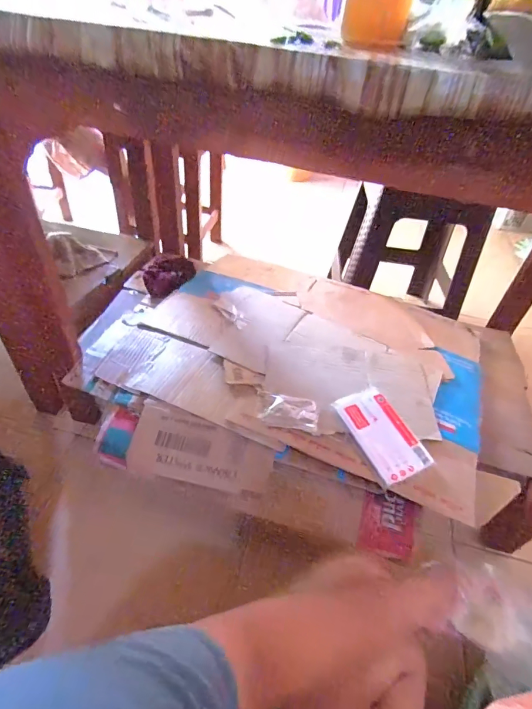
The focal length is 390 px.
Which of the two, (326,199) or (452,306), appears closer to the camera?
(452,306)

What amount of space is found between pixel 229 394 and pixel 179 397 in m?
0.09

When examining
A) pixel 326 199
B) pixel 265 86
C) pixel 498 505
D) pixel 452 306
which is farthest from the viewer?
pixel 326 199

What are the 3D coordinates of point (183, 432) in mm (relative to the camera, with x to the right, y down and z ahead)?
(-139, 131, 655)

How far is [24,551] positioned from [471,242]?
1110 mm

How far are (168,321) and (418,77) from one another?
627mm

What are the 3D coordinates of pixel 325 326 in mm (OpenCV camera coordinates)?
(125, -59, 818)

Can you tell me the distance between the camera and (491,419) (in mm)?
843

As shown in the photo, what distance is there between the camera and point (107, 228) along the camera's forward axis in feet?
5.27

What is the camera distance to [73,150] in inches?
44.42

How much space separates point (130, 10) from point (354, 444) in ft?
2.41

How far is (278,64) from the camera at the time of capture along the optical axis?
0.33 meters

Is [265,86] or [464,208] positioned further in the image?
[464,208]

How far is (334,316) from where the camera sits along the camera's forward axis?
85.2 cm

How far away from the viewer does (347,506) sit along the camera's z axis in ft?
2.00

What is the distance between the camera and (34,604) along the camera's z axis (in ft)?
1.95

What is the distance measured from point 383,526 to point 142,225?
95.0 cm

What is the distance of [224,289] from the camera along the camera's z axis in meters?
0.92

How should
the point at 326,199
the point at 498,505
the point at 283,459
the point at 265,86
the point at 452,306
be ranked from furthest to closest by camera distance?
the point at 326,199, the point at 452,306, the point at 498,505, the point at 283,459, the point at 265,86

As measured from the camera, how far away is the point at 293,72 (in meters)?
0.33

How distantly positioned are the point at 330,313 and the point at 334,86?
55.0 cm

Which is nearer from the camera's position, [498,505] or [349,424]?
[349,424]

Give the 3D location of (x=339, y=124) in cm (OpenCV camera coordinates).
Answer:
(6.7, -21.2, 35.9)
